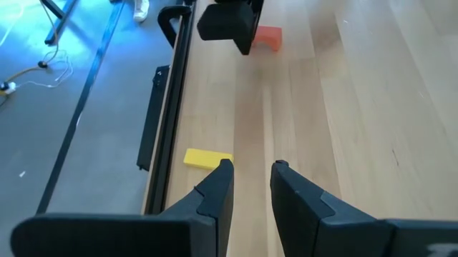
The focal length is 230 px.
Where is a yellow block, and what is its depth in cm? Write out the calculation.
Location: (202, 159)
Opposite edges: (207, 169), (209, 151)
Size in the image = √((209 - 207)² + (169 - 151)²) = 18 px
True size ≈ 2.7 cm
Distance from the camera = focal length × true size / size in the image = 230 × 2.7 / 18 = 34.5 cm
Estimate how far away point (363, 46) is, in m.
0.389
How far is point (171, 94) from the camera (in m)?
0.418
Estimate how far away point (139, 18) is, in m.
2.014
